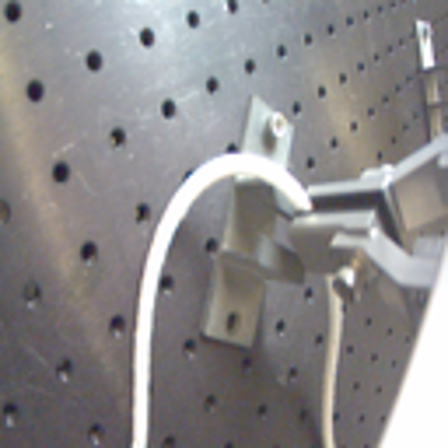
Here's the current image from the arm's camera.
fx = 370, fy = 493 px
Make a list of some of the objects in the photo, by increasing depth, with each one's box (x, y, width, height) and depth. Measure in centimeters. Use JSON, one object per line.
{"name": "metal pegboard", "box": [0, 0, 448, 448], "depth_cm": 13.2}
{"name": "white cable", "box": [133, 154, 179, 294], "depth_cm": 13.5}
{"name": "grey metal bracket", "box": [203, 98, 98, 248], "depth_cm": 14.4}

